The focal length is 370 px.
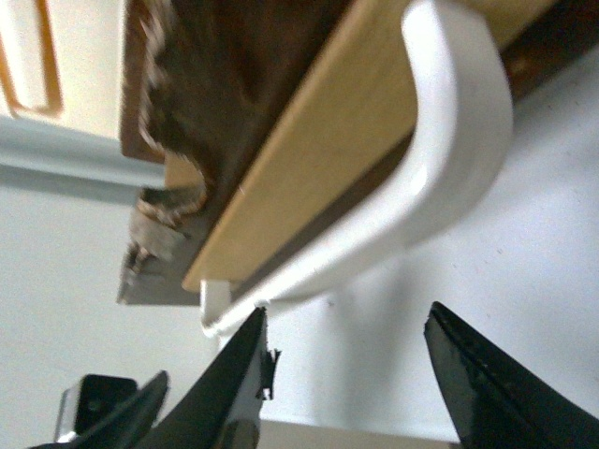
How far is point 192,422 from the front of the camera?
6.3 cm

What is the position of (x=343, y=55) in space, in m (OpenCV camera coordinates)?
(0.008, -0.030, 0.065)

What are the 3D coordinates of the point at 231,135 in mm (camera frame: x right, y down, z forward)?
(-17, -23, 90)

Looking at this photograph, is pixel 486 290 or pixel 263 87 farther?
pixel 486 290

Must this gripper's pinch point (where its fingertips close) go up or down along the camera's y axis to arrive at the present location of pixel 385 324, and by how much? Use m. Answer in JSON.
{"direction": "down", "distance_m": 0.056}

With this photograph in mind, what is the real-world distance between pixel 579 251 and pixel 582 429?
0.494 feet

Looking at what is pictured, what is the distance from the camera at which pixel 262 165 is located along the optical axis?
0.093 meters

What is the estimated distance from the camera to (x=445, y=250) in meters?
0.258

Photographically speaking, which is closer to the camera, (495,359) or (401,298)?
(495,359)

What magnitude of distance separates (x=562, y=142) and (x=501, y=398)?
0.177m

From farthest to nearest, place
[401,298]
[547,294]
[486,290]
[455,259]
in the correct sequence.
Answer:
[401,298], [455,259], [486,290], [547,294]

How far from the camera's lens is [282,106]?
8.1cm

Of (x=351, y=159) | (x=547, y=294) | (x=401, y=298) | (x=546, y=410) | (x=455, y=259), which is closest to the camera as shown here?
(x=546, y=410)

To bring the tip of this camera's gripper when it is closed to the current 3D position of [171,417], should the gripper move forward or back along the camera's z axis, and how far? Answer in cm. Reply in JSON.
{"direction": "back", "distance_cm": 3.7}

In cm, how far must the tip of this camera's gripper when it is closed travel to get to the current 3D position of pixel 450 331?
3.1

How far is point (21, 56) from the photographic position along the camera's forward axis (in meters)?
0.227

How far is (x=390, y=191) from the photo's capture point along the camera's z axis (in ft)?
0.199

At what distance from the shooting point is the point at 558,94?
7.82 inches

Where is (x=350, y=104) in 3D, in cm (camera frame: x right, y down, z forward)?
(1.0, -2.5, 7.4)

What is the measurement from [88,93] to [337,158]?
239 mm

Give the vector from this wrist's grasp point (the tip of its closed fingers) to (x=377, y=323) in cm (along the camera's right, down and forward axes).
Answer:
(5.9, 5.8, 21.8)

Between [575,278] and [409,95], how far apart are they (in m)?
0.163

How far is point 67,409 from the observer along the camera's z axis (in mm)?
238

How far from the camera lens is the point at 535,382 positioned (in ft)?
0.229

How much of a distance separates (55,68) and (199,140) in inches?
8.32

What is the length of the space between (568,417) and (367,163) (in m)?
0.062

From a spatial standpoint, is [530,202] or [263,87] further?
[530,202]
